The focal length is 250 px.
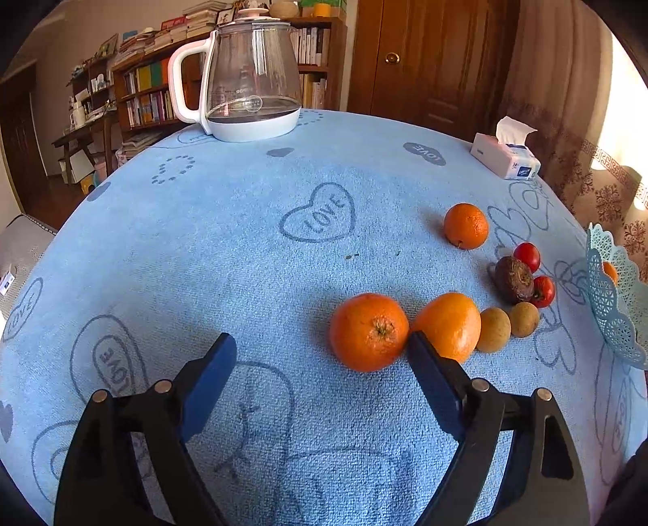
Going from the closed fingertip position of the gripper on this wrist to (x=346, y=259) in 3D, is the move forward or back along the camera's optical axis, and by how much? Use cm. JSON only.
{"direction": "forward", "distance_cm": 4.1}

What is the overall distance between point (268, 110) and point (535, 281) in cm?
36.0

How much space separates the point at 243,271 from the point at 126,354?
9.4 cm

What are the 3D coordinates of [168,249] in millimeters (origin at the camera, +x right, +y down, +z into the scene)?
(-116, -14, 163)

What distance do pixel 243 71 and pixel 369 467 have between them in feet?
1.363

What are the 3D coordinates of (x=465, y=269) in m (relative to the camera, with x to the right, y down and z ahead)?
(0.114, 0.002, 0.174)

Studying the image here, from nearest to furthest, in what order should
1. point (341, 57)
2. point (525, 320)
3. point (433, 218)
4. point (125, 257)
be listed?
1. point (525, 320)
2. point (125, 257)
3. point (433, 218)
4. point (341, 57)

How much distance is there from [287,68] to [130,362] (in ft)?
1.268

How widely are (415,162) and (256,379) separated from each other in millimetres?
306

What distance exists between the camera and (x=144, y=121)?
1.207 meters

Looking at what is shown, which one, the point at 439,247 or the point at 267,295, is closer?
the point at 267,295

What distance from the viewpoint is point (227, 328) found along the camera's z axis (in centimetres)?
13.0

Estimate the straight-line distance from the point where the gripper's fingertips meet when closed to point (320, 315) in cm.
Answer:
1.3

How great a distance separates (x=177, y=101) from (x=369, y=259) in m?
0.349

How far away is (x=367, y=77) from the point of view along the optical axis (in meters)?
1.006

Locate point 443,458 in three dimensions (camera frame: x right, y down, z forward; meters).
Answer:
(0.062, 0.097, 0.087)

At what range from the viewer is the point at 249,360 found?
0.119 meters

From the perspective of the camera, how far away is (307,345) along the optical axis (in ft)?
0.421

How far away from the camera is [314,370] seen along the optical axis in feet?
0.392

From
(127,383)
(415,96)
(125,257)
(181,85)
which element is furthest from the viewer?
(415,96)

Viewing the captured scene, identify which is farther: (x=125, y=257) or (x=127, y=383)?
(x=125, y=257)

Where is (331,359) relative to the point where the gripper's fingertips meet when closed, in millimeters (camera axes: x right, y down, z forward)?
(5, 14, -6)

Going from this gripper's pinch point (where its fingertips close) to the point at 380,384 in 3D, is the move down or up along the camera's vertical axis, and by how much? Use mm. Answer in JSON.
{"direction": "down", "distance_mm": 26}

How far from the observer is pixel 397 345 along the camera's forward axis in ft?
0.349

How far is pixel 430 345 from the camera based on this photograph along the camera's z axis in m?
0.095

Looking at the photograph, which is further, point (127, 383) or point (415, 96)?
point (415, 96)

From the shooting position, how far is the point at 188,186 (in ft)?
0.704
